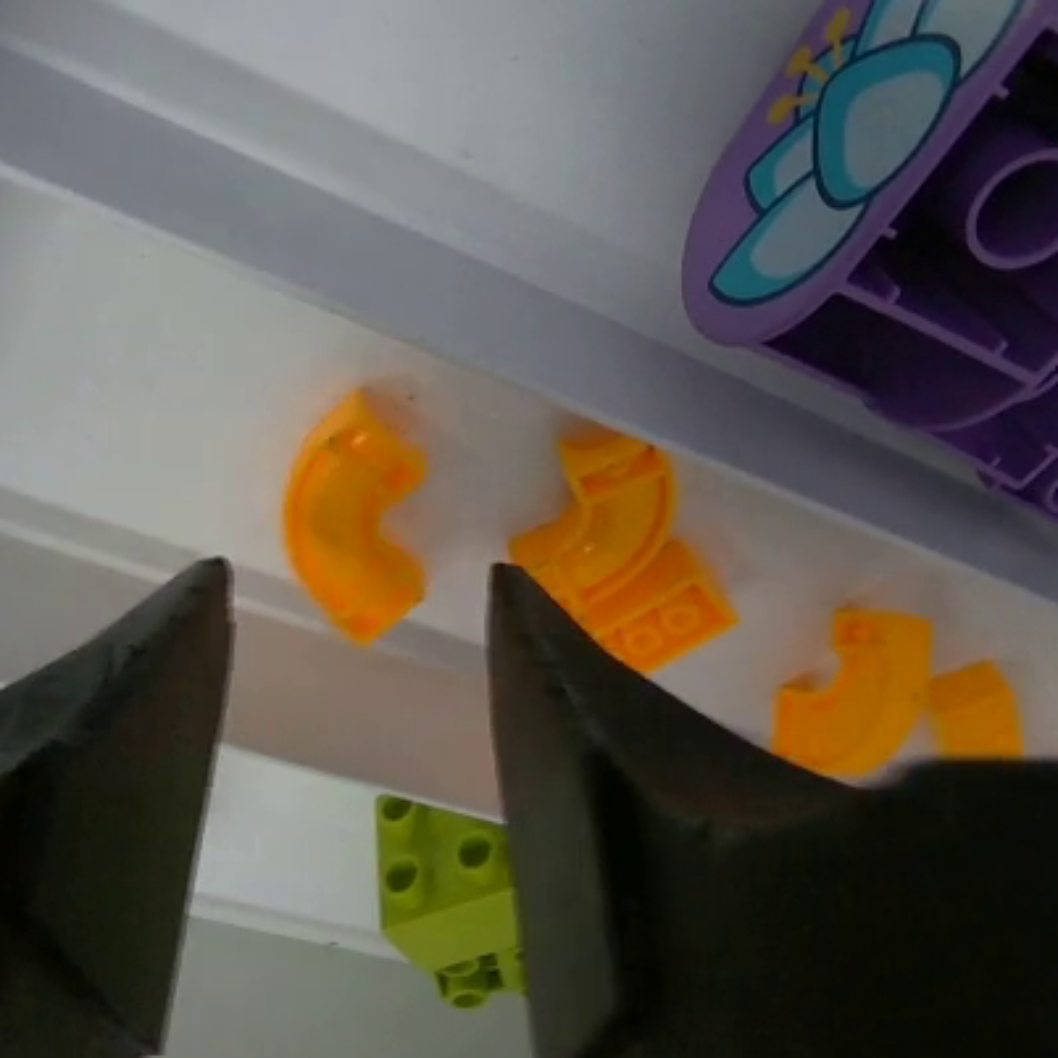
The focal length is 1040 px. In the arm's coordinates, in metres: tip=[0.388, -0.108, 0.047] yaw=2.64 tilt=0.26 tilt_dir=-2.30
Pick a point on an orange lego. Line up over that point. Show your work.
Orange lego: pixel (356, 467)
Going straight down, the gripper lands at: (353, 502)
Error right in the picture ≈ 0.001 m
Error up in the picture ≈ 0.005 m
Picture right, in the arm's axes = (cos(yaw), sin(yaw)) = (cos(2.64), sin(2.64)) = (-0.877, 0.481)
Picture up, in the arm's axes = (-sin(yaw), cos(yaw)) = (-0.481, -0.877)
Move = error right × picture right + error up × picture up = 0.001 × (-0.877, 0.481) + 0.005 × (-0.481, -0.877) = (-0.003, -0.004) m
Goal = tip + move = (0.388, -0.108) + (-0.003, -0.004) = (0.385, -0.112) m
Length of the move = √((-0.003)² + (-0.004)²) = 0.005 m
Lined up to begin with (within 0.02 m)? 0.005 < 0.02, so yes
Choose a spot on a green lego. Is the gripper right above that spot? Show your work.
Green lego: pixel (443, 861)
Going straight down, the gripper lands at: (353, 502)
Error right in the picture ≈ 0.015 m
Error up in the picture ≈ -0.083 m
Picture right, in the arm's axes = (cos(yaw), sin(yaw)) = (cos(2.64), sin(2.64)) = (-0.877, 0.481)
Picture up, in the arm's axes = (-sin(yaw), cos(yaw)) = (-0.481, -0.877)
Move = error right × picture right + error up × picture up = 0.015 × (-0.877, 0.481) + (-0.083) × (-0.481, -0.877) = (0.027, 0.080) m
Goal = tip + move = (0.388, -0.108) + (0.027, 0.080) = (0.415, -0.028) m
Length of the move = √(0.027² + 0.080²) = 0.084 m
Lined up (within 0.02 m)? 0.084 ≥ 0.02, so no
